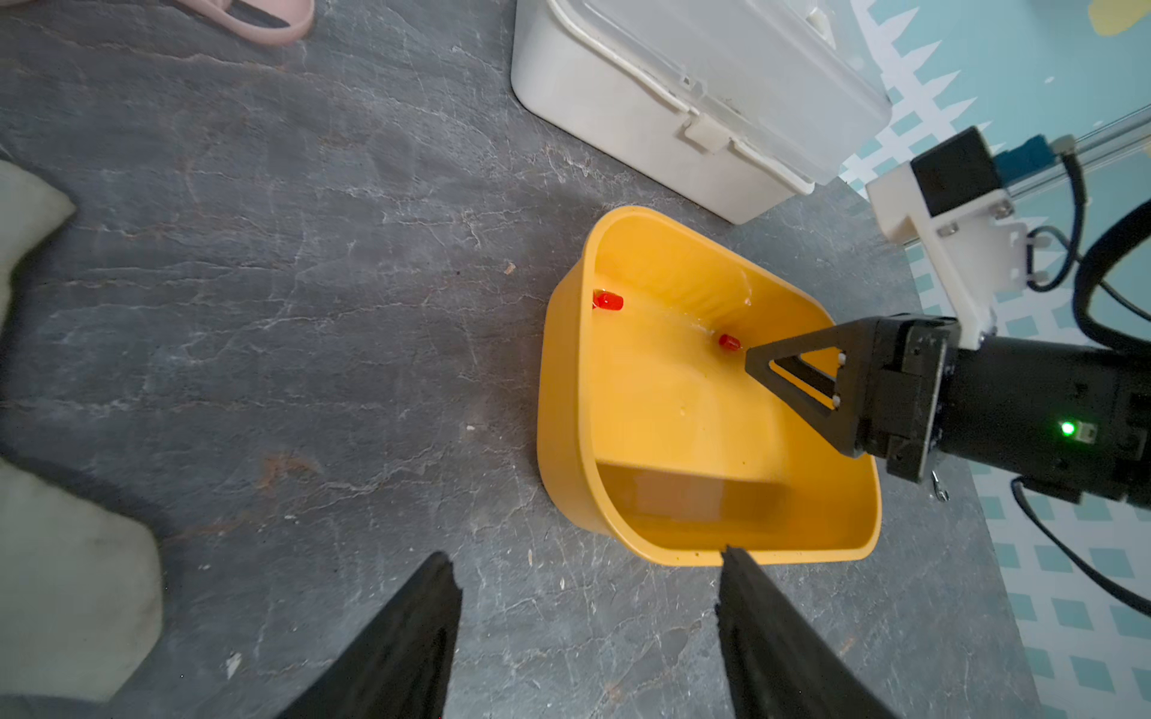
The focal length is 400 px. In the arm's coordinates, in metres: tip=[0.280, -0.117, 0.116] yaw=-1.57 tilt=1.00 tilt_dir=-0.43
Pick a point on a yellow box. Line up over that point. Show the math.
Yellow box: at (681, 462)
Going straight down, the gripper lands at: (449, 556)
Gap right in the picture ≈ 0.143 m
Gap up in the picture ≈ 0.049 m
Picture right, in the arm's axes = (cos(yaw), sin(yaw)) = (cos(-1.57), sin(-1.57)) = (0.001, -1.000)
Picture up, in the arm's axes = (-sin(yaw), cos(yaw)) = (1.000, 0.001)
Move = gap right × picture right + gap up × picture up = 0.143 × (0.001, -1.000) + 0.049 × (1.000, 0.001) = (0.049, -0.143) m
New position = tip + move = (0.280, -0.117) + (0.049, -0.143) = (0.329, -0.260) m
Length of the move = √(0.049² + (-0.143)²) = 0.151 m
Already lined up (within 0.02 m)? 0.151 ≥ 0.02, so no
